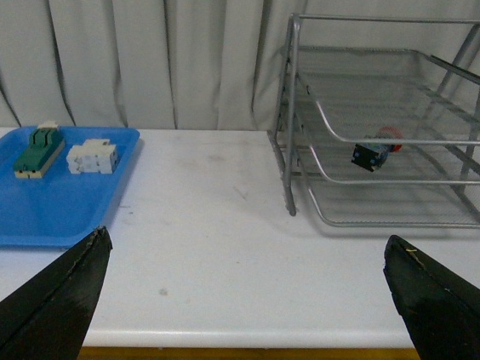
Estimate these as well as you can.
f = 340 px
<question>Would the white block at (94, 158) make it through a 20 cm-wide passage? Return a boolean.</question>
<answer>True</answer>
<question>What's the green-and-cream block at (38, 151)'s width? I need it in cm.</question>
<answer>Roughly 5.4 cm</answer>
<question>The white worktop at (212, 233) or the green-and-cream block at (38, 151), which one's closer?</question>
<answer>The white worktop</answer>
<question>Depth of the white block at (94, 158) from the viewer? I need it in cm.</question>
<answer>Roughly 58.0 cm</answer>
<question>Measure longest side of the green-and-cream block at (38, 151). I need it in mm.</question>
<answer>Roughly 111 mm</answer>
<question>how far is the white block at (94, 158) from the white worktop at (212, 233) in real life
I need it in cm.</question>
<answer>Roughly 25.1 cm</answer>
